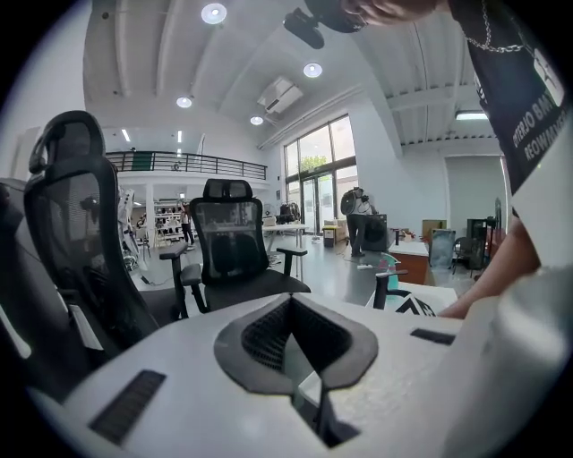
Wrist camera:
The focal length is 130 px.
Where along the depth axis is point 407,205, counting from the camera? Use m. -> About 2.8 m.
Which would the camera see as farther away: point 269,126 or point 364,143? -> Point 269,126.
please estimate depth for point 312,253
Use m. -> About 3.1 m.
How much larger is the depth of point 382,188 than that of point 330,275? Use m. -> About 1.4 m.
What's the z-distance of point 329,261 from the camera? Use m. -> About 2.5 m.
